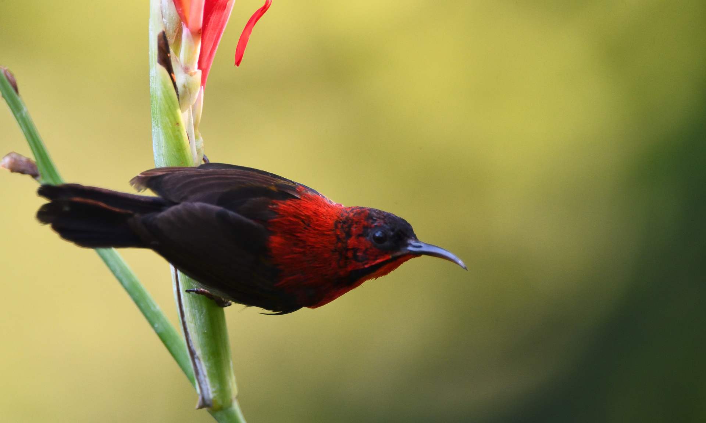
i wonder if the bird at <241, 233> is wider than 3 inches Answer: no
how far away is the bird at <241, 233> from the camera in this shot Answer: approximately 24.4 centimetres
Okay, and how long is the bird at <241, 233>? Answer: approximately 11.0 centimetres
